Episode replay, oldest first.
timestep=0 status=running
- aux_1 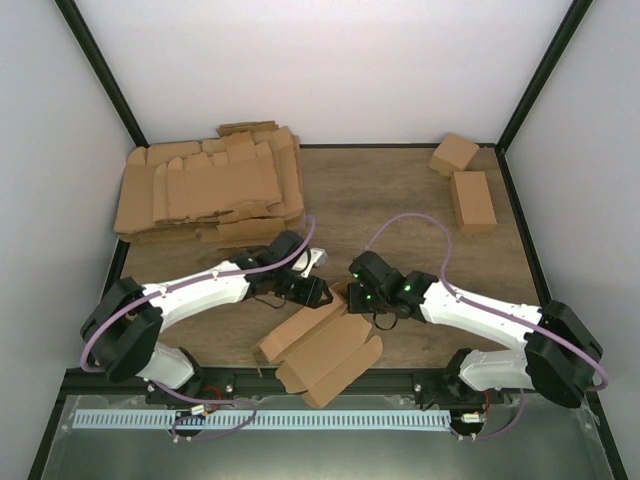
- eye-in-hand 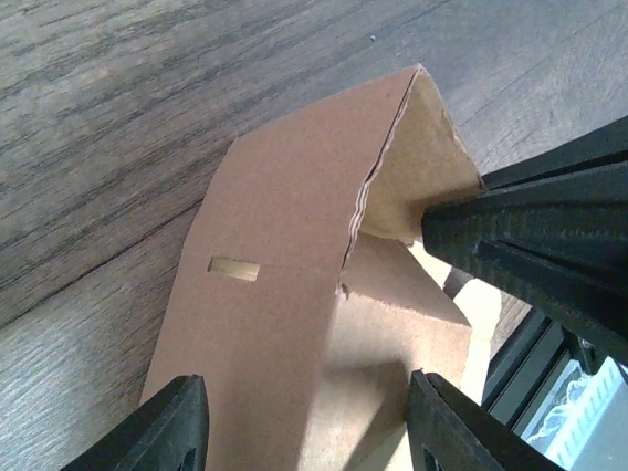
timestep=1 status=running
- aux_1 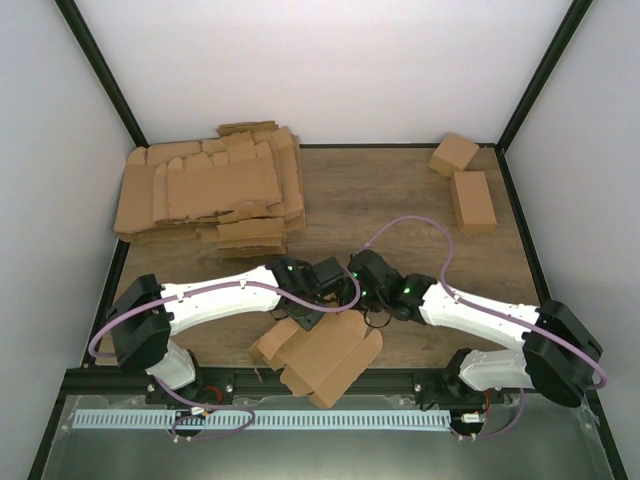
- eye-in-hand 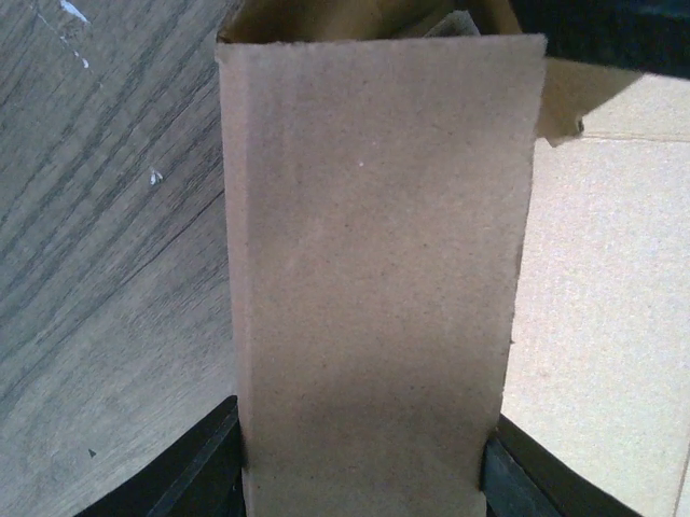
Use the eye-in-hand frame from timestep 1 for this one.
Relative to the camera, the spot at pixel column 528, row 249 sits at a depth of 157 millimeters.
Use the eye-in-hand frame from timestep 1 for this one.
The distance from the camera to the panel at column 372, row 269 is 62 millimeters.
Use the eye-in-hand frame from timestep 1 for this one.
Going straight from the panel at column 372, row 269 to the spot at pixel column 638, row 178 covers 134 millimeters.
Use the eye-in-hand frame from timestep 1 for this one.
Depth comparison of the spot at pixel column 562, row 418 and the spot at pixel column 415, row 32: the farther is the spot at pixel column 562, row 418.
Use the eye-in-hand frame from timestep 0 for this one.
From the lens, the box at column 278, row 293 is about 93 millimeters away.
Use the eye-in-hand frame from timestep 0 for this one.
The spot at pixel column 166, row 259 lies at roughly 155 millimeters from the camera.
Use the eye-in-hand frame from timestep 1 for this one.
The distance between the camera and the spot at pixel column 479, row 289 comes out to 62 millimeters.
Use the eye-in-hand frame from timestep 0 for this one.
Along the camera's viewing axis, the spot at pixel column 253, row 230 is 113 millimeters out.
